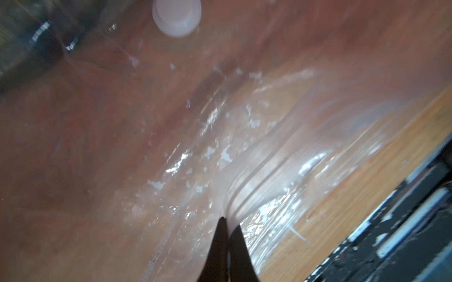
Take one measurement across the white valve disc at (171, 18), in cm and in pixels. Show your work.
Actual span ≈ 5.4 cm
Endpoints: (153, 18), (200, 18)
Apparent span = 200 - 153 = 47 px
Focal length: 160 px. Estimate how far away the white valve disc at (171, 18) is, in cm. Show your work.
Depth = focal length * actual span / apparent span = 160 * 5.4 / 47 = 18.4 cm
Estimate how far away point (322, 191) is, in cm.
21.0
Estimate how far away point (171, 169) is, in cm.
19.5
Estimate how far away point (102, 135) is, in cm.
18.7
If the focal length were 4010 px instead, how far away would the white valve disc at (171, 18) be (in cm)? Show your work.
Depth = focal length * actual span / apparent span = 4010 * 5.4 / 47 = 460.7 cm
